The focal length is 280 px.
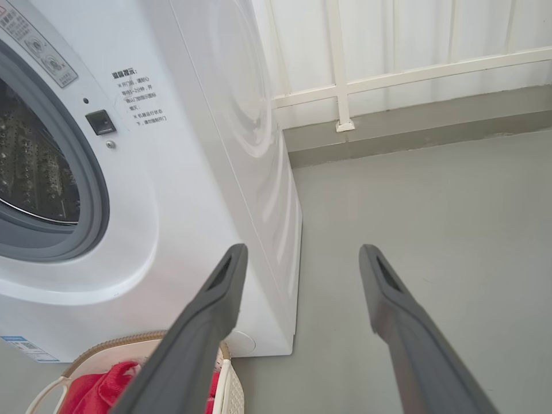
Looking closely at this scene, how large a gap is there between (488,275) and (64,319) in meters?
0.797

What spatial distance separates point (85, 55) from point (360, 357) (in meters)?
0.553

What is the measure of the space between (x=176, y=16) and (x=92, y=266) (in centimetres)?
36.3

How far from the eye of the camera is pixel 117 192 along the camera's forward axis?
0.341 m

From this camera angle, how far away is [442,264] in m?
0.594

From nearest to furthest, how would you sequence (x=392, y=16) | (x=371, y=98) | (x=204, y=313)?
(x=204, y=313) < (x=392, y=16) < (x=371, y=98)

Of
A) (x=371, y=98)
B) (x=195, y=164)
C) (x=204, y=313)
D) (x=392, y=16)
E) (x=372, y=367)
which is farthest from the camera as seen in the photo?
(x=371, y=98)

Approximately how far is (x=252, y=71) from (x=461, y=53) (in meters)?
0.928

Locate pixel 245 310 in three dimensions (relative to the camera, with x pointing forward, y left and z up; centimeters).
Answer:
(42.2, 4.4, -15.4)

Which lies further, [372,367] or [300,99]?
[300,99]

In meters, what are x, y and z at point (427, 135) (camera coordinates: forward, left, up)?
(0.983, -0.550, 0.260)

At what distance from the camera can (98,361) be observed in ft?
1.570

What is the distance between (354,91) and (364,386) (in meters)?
0.945

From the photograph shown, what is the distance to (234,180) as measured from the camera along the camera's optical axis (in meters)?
0.343

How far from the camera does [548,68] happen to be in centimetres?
96.8

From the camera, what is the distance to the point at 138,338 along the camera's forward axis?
47.4cm

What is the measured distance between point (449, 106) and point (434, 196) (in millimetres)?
495

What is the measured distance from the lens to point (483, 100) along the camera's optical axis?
1.017 meters

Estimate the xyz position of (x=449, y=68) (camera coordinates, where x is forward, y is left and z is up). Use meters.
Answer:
(0.956, -0.624, 0.497)

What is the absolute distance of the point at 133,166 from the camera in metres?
0.313

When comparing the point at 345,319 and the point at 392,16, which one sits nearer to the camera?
the point at 345,319

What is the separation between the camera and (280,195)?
582mm

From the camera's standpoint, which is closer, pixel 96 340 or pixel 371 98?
pixel 96 340
